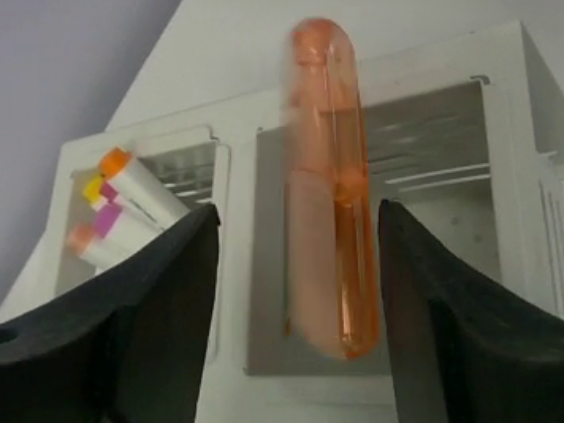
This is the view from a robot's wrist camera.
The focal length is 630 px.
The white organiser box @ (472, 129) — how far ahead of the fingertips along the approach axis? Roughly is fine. 41 mm.
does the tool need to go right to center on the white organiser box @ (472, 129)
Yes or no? Yes.
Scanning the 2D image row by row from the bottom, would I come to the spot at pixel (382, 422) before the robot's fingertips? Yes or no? Yes.
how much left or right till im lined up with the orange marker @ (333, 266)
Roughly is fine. Right: 8 mm.
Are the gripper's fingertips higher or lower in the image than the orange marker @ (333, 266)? Higher.
